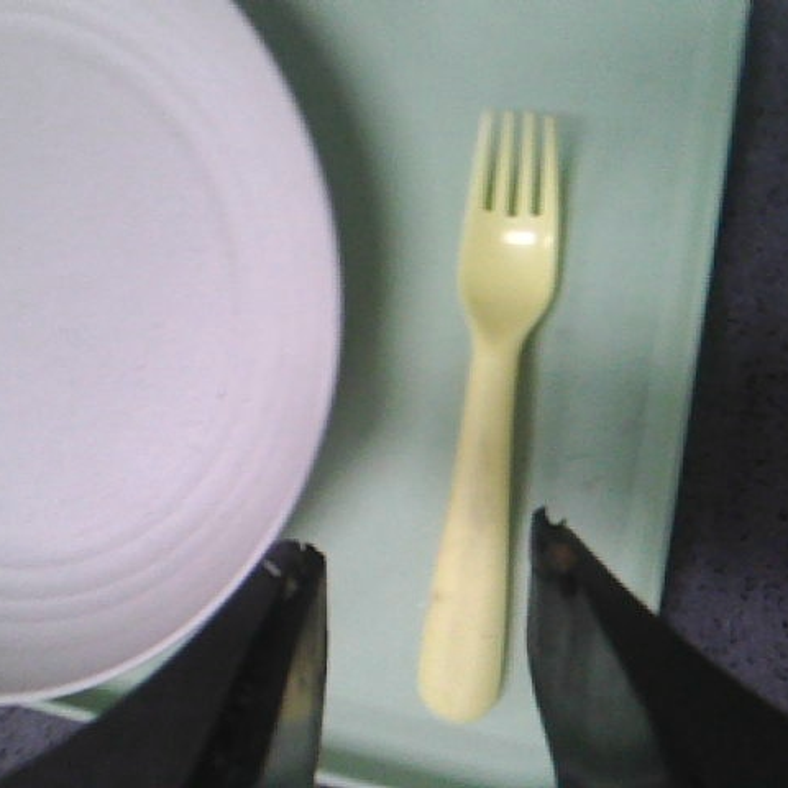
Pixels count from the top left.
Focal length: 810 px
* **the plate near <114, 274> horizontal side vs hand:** left
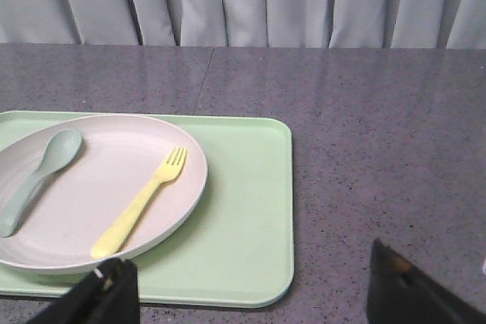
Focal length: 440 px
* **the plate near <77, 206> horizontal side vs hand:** left
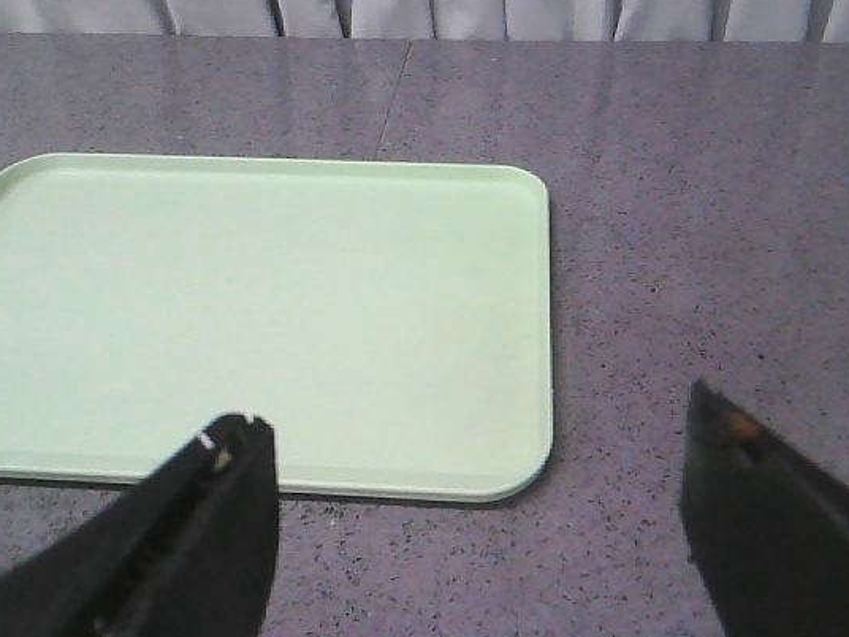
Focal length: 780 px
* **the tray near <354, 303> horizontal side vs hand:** left
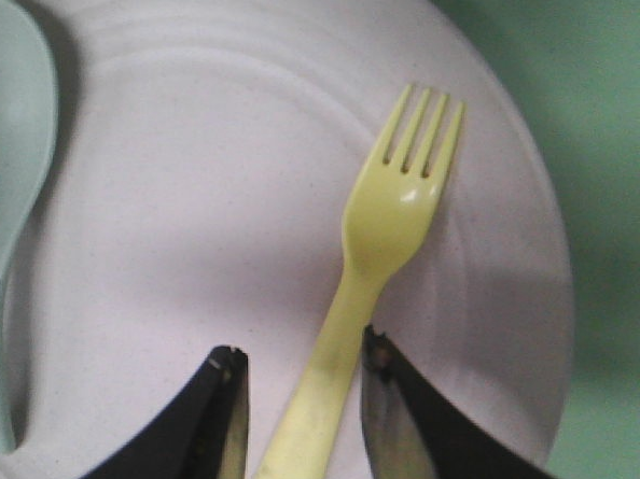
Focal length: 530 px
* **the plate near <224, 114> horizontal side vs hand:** left
